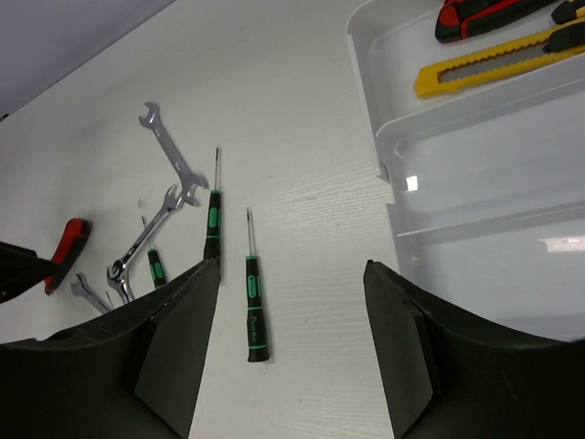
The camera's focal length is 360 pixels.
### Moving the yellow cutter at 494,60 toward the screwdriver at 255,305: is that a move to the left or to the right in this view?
Left.

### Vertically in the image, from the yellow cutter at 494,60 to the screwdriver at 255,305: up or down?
Down.

